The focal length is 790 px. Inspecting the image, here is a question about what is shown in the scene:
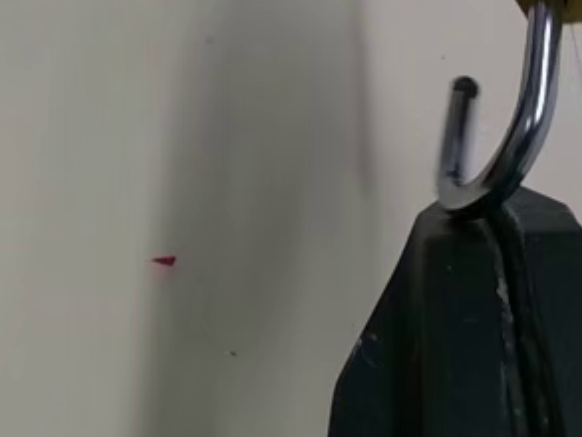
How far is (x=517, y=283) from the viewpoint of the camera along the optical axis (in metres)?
0.07

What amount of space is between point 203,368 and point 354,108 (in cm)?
12.1

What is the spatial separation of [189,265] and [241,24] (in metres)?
0.10

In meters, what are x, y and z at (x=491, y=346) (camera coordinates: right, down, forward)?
(0.017, 0.011, 0.065)

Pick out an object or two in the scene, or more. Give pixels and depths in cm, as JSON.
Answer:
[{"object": "silvery shackle", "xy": [521, 120], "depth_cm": 8.0}]

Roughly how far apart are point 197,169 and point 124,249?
3.7 centimetres

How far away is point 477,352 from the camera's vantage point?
65 millimetres

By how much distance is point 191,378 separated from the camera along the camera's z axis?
0.21 metres

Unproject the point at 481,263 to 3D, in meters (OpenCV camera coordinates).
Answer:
(0.018, 0.004, 0.073)

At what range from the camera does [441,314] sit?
6.8 centimetres

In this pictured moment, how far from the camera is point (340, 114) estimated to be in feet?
0.94

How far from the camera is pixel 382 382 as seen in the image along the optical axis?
0.225ft

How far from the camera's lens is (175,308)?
0.700 ft

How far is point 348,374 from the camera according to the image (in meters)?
0.07
